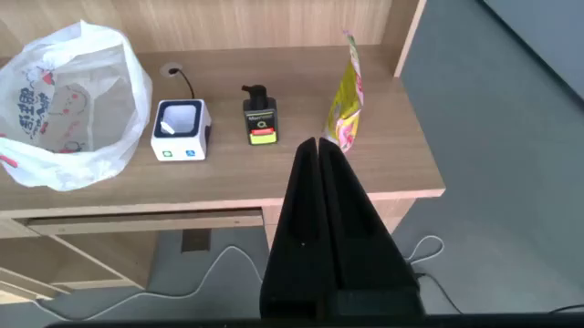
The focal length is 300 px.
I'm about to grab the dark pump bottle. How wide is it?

2.4 inches

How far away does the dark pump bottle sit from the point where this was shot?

22.4 inches

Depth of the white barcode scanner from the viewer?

22.9 inches

